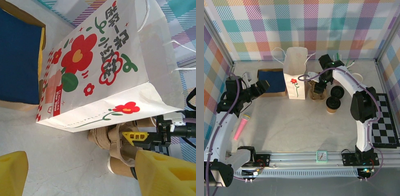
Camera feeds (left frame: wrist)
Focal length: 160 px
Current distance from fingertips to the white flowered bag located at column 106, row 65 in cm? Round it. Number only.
17
